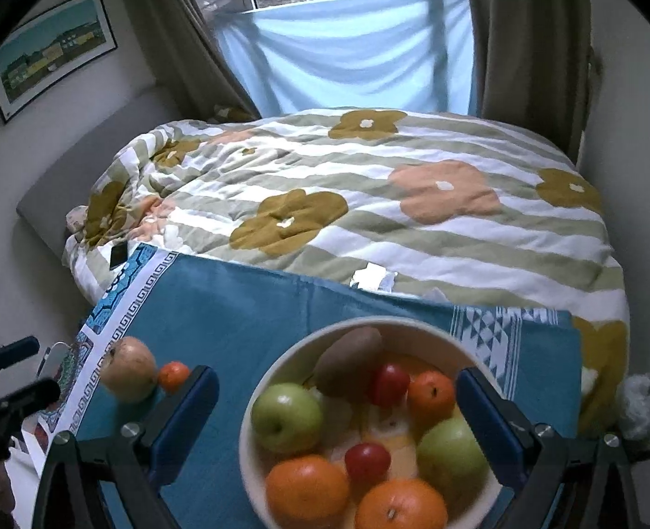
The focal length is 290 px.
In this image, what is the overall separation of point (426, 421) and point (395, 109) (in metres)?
1.10

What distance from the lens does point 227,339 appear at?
0.932 feet

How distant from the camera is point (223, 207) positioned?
83.2 cm

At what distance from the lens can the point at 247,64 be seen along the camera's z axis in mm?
1272

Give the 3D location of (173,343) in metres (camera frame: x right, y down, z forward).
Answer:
(-0.182, 0.090, 0.295)

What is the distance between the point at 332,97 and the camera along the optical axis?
4.319 feet

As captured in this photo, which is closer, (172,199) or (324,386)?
(324,386)

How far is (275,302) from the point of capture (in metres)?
0.30

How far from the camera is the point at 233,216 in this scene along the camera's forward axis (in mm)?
789

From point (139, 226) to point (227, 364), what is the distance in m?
0.92

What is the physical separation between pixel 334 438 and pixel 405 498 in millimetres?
84

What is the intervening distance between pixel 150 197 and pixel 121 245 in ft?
0.73

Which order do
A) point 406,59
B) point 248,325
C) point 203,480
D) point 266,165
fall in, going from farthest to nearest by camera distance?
point 406,59 > point 266,165 > point 248,325 > point 203,480

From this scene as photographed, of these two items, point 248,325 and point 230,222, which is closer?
point 248,325

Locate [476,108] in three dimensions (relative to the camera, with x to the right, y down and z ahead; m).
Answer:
(0.676, -0.730, 1.015)

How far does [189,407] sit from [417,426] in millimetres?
178

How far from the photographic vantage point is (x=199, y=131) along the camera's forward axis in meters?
1.26

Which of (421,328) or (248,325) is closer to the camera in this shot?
(421,328)

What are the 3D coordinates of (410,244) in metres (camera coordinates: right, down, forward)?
(0.180, -0.045, 0.582)

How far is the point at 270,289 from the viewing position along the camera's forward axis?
12.48 inches

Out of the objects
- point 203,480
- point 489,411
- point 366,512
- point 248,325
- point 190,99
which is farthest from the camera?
point 190,99

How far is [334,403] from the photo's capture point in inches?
8.42

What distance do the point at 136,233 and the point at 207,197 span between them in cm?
31.0
